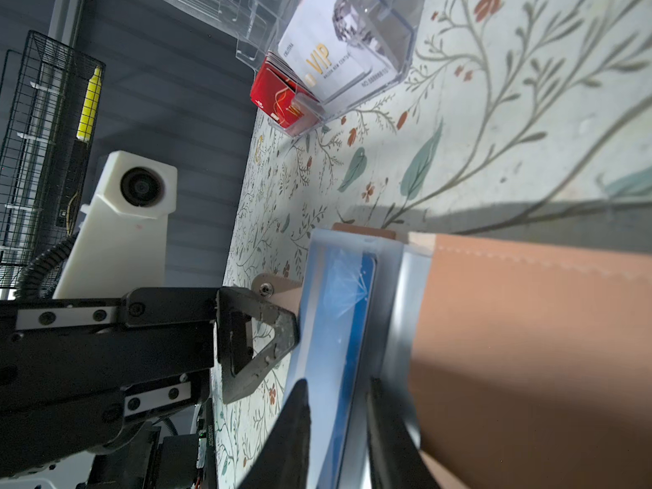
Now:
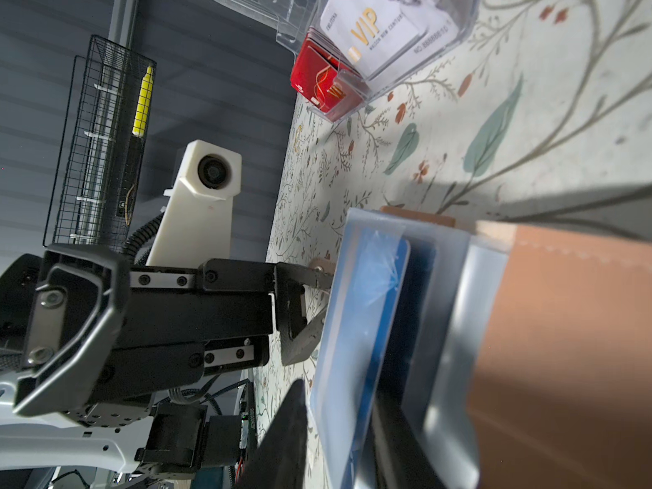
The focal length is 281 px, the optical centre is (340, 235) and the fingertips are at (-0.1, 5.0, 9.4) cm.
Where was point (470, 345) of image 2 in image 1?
[407, 339]
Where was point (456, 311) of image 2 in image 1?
[395, 310]
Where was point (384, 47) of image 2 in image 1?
[336, 77]
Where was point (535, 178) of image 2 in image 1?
[450, 204]
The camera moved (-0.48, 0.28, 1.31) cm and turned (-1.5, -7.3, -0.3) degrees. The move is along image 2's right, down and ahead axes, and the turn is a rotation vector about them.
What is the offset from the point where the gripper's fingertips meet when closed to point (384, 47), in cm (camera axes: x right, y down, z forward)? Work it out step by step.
Same point in image 1: (336, 77)
Lens distortion: small
Corrected for the turn = (336, 77) rotated by (1.5, 7.3, 0.3) degrees = (373, 66)
Disparity in y = 66 - 47 = 19 px
Pixels from centre = 66 - 235 = -169 px
Depth = (focal length · move down - pixels from centre · move ahead) / disparity = (281 · 0.28 - (-169) · 1.31) / 19 = (78.68 - (-221.39)) / 19 = 300.07 / 19 = 15.8 cm
Right of the camera ≈ 2.5 cm
Down from the camera ≈ -9.9 cm
Offset = (right, down, depth) - fingertips = (2.5, -9.9, 15.8) - (-0.1, 5.0, 9.4) = (2.6, -14.9, 6.4) cm
Would closing now pinch that exact spot? no
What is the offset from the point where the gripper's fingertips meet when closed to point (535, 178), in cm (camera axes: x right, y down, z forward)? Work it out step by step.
Same point in image 1: (450, 204)
Lens distortion: small
Corrected for the turn = (450, 204) rotated by (1.5, 7.3, 0.3) degrees = (494, 195)
Disparity in x = 494 - 535 = -41 px
Pixels from centre = 494 - 340 = 154 px
Depth = (focal length · move right - pixels from centre · move ahead) / disparity = (281 · (-0.48) - 154 · 1.31) / (-41) = (-134.88 - 201.74) / (-41) = -336.62 / (-41) = 8.2 cm
Right of the camera = (x - centre x) · depth / focal length = (535 - 340) · 8.2 / 281 = 5.7 cm
Down from the camera = (y - centre y) · depth / focal length = (178 - 235) · 8.2 / 281 = -1.7 cm
Offset = (right, down, depth) - fingertips = (5.7, -1.7, 8.2) - (-0.1, 5.0, 9.4) = (5.8, -6.7, -1.2) cm
Would closing now pinch that exact spot? no
